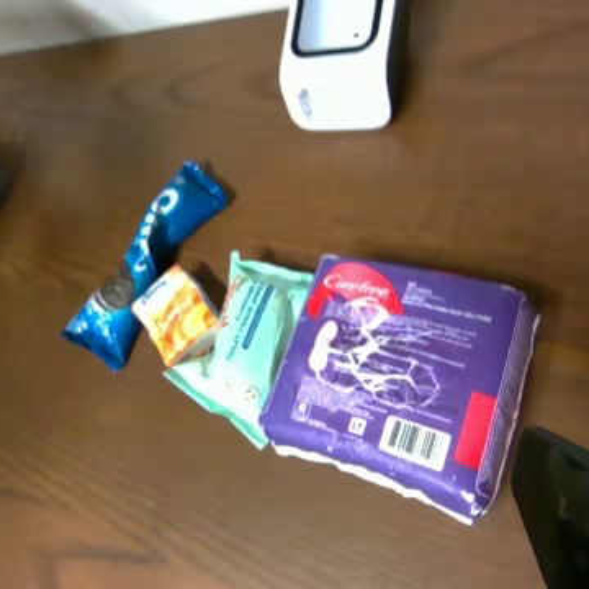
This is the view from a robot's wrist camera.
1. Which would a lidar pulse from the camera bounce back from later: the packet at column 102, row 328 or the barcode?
the packet
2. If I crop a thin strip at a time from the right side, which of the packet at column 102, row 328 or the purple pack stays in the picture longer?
the packet
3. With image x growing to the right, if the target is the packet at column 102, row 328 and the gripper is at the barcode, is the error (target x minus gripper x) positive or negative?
negative
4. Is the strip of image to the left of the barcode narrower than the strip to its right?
no
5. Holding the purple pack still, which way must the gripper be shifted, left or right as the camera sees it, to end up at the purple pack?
right
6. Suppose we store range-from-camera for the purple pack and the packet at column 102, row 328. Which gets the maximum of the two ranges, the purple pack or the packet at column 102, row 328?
the packet
